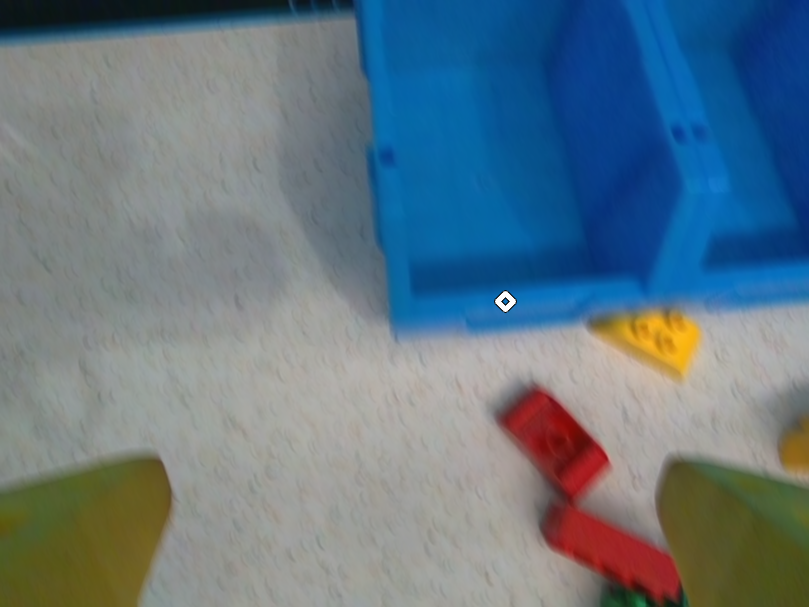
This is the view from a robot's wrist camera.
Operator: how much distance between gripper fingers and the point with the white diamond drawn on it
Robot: 184 millimeters
